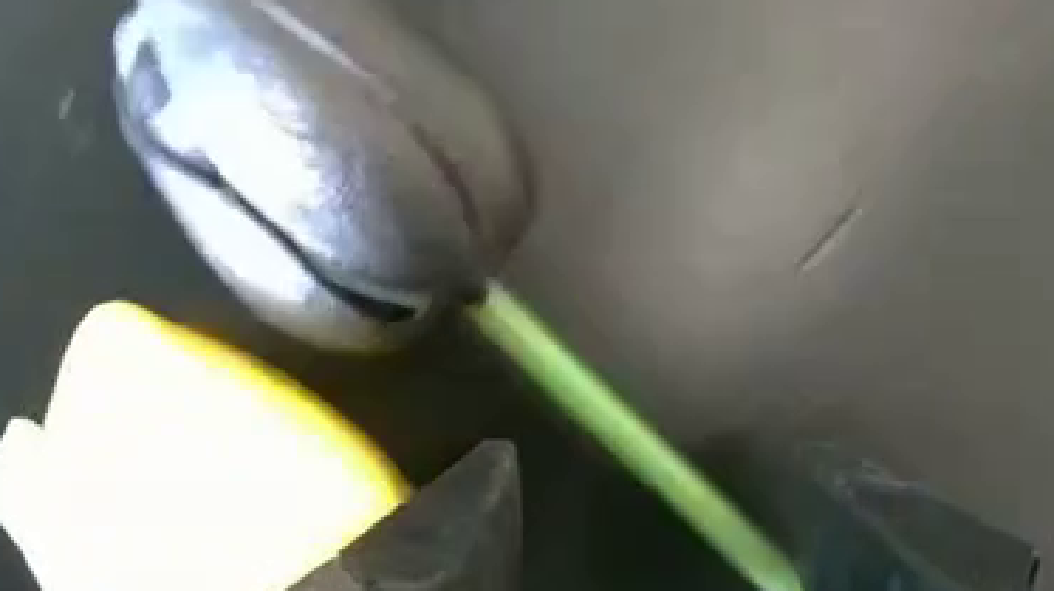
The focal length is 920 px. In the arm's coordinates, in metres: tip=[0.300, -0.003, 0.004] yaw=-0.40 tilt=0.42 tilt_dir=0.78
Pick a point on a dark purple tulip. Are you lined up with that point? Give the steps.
Dark purple tulip: pixel (315, 139)
Going straight down, the gripper lands at: (654, 476)
Error right in the image: about -0.039 m
Error up in the image: about 0.038 m
Image right, in the arm's axes = (cos(yaw), sin(yaw)) = (cos(-0.40), sin(-0.40)) = (0.921, -0.389)
Image up, in the arm's axes = (-sin(yaw), cos(yaw)) = (0.389, 0.921)
Move = error right * image right + error up * image up = -0.039 * (0.921, -0.389) + 0.038 * (0.389, 0.921) = (-0.021, 0.050) m
Goal = tip + move = (0.300, -0.003) + (-0.021, 0.050) = (0.279, 0.047) m
Distance to move = sqrt((-0.021)^2 + 0.050^2) = 0.054 m
Lined up (within 0.02 m)? 0.054 >= 0.02, so no
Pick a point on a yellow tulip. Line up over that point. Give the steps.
Yellow tulip: pixel (187, 496)
Going straight down, the gripper lands at: (654, 476)
Error right in the image: about -0.051 m
Error up in the image: about 0.001 m
Image right, in the arm's axes = (cos(yaw), sin(yaw)) = (cos(-0.40), sin(-0.40)) = (0.921, -0.389)
Image up, in the arm's axes = (-sin(yaw), cos(yaw)) = (0.389, 0.921)
Move = error right * image right + error up * image up = -0.051 * (0.921, -0.389) + 0.001 * (0.389, 0.921) = (-0.047, 0.021) m
Goal = tip + move = (0.300, -0.003) + (-0.047, 0.021) = (0.253, 0.018) m
Distance to move = sqrt((-0.047)^2 + 0.021^2) = 0.051 m
Lined up before the move (within 0.02 m)? 0.051 >= 0.02, so no
